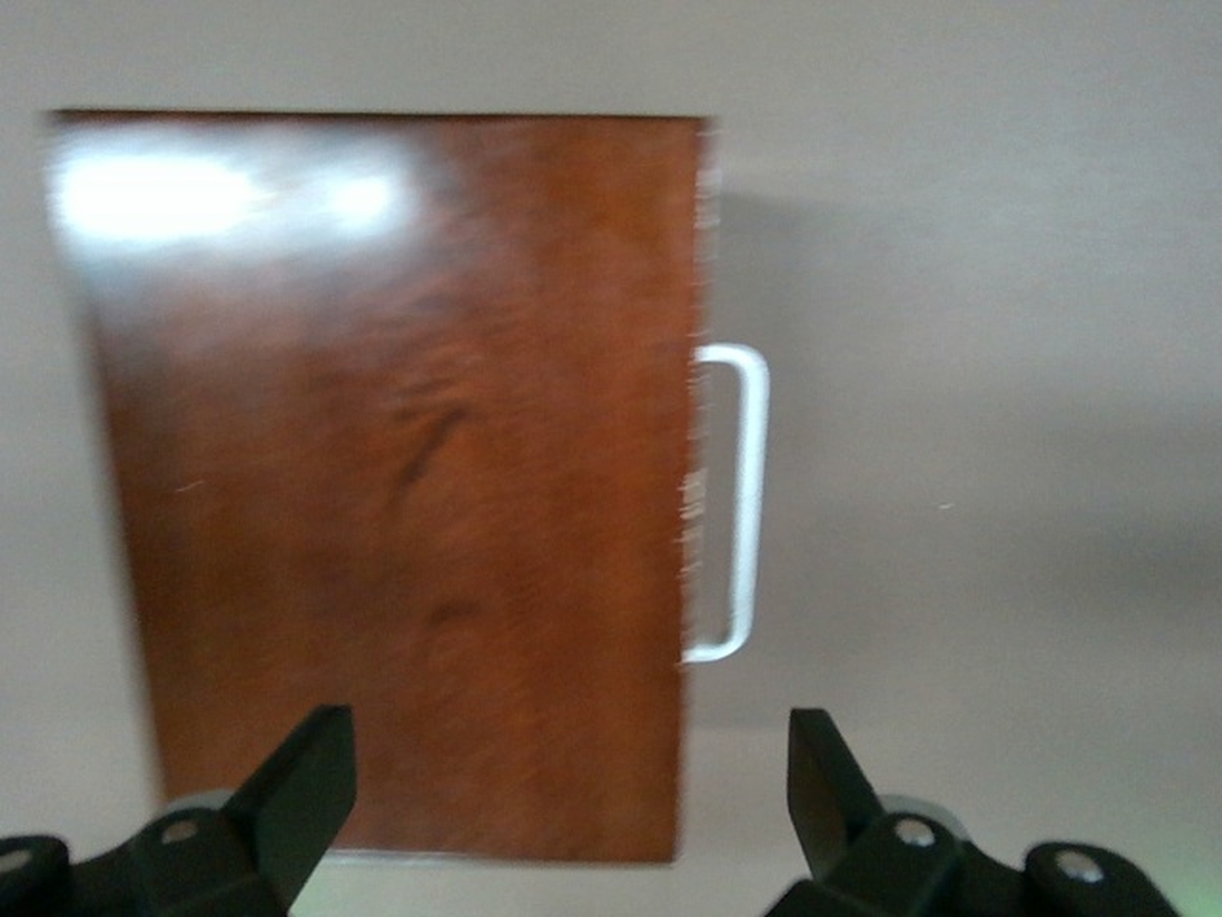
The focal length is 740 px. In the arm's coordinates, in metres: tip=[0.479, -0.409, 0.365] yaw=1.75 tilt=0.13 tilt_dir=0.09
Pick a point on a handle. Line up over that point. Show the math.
Handle: pixel (749, 501)
Going straight down, the gripper lands at: (597, 531)
Error right in the picture ≈ 0.101 m
Error up in the picture ≈ -0.046 m, after correcting for the viewing angle (in raw pixels, the point is above the landing spot)
Picture right, in the arm's axes = (cos(yaw), sin(yaw)) = (cos(1.75), sin(1.75)) = (-0.178, 0.984)
Picture up, in the arm's axes = (-sin(yaw), cos(yaw)) = (-0.984, -0.178)
Move = error right × picture right + error up × picture up = 0.101 × (-0.178, 0.984) + (-0.046) × (-0.984, -0.178) = (0.027, 0.108) m
New position = tip + move = (0.479, -0.409) + (0.027, 0.108) = (0.506, -0.301) m
Length of the move = √(0.027² + 0.108²) = 0.111 m
Lined up to begin with (within 0.02 m)? 0.111 ≥ 0.02, so no
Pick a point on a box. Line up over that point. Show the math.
Box: pixel (403, 480)
Going straight down, the gripper lands at: (597, 531)
Error right in the picture ≈ -0.082 m
Error up in the picture ≈ 0.024 m
Picture right, in the arm's axes = (cos(yaw), sin(yaw)) = (cos(1.75), sin(1.75)) = (-0.178, 0.984)
Picture up, in the arm's axes = (-sin(yaw), cos(yaw)) = (-0.984, -0.178)
Move = error right × picture right + error up × picture up = -0.082 × (-0.178, 0.984) + 0.024 × (-0.984, -0.178) = (-0.009, -0.085) m
New position = tip + move = (0.479, -0.409) + (-0.009, -0.085) = (0.470, -0.494) m
Length of the move = √((-0.009)² + (-0.085)²) = 0.085 m
Lined up to begin with (within 0.02 m)? 0.085 ≥ 0.02, so no
